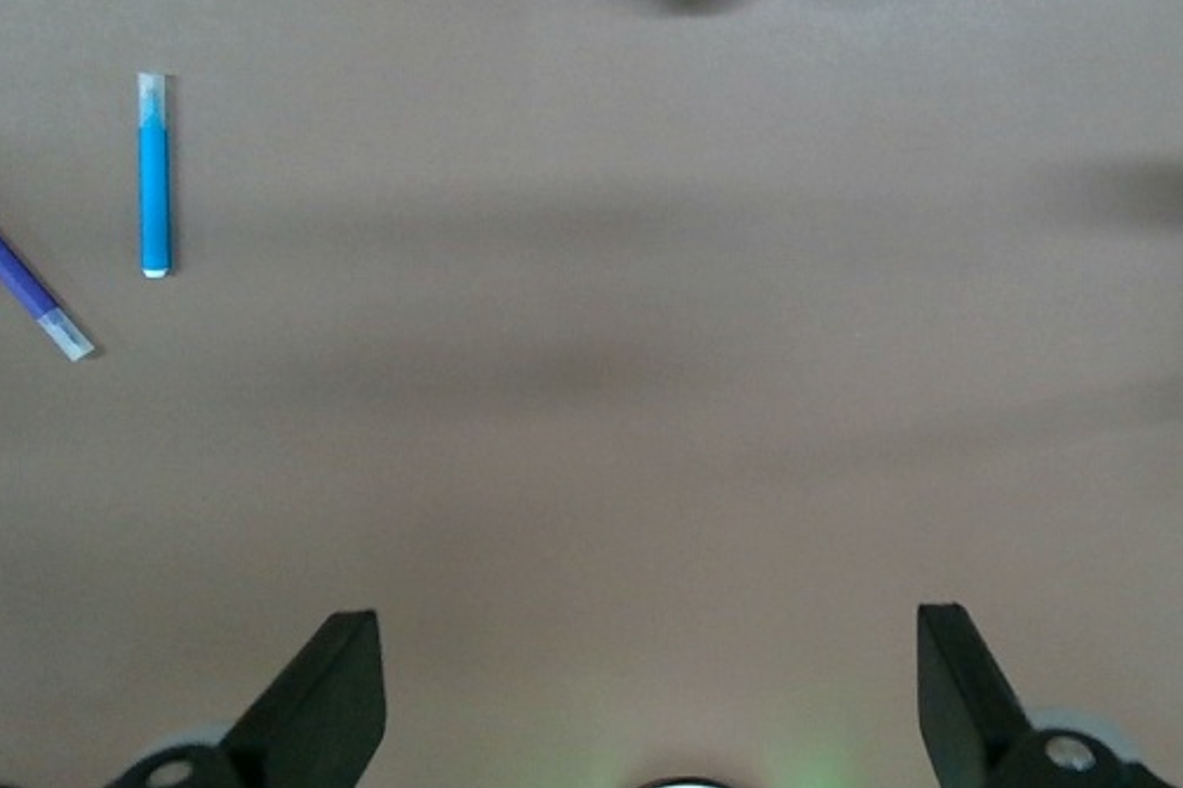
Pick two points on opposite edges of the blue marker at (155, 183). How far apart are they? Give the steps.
True size: about 12.9 cm
Opposite edges: (155, 74), (155, 276)
Size in the image = 276 - 74 = 202 px
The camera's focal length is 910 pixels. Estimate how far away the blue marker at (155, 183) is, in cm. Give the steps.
Depth = focal length * true size / size in the image = 910 * 12.9 / 202 = 58.1 cm
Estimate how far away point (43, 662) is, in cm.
67.5
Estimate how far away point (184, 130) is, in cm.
58.0
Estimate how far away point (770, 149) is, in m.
0.584
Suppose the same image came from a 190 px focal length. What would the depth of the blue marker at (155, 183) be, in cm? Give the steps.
Depth = focal length * true size / size in the image = 190 * 12.9 / 202 = 12.1 cm
